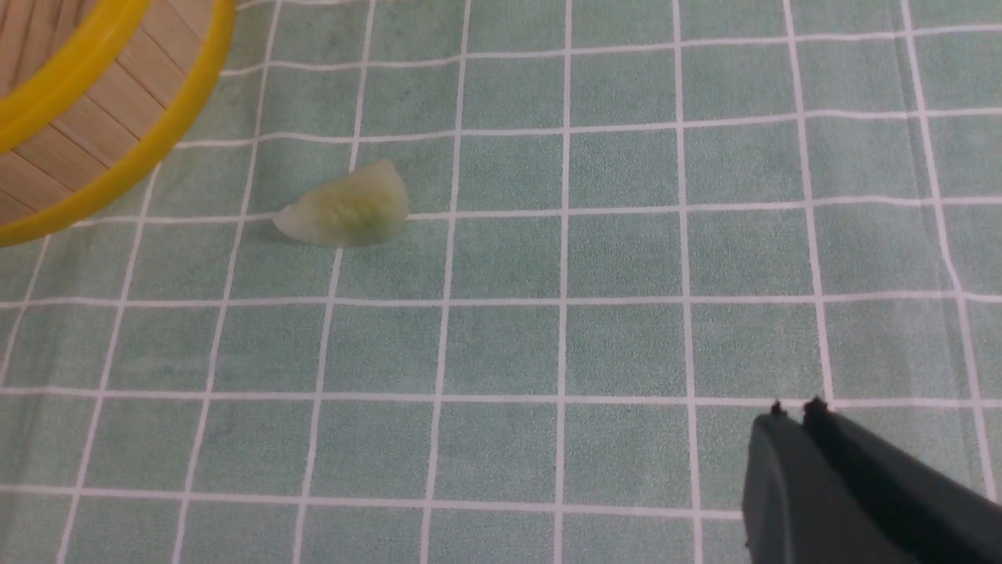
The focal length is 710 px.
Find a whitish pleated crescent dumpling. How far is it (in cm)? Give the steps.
Location: (349, 214)
Edge pixels: (330, 182), (358, 246)
Span in pixels = √((358 - 330)² + (246 - 182)²) = 70 px
True span ≈ 3.0 cm
Depth = focal length · true span / span in pixels = 710 · 3.0 / 70 = 30.4 cm
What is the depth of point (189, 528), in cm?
27.8
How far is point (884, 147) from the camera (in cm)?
28.8
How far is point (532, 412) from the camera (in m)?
0.273
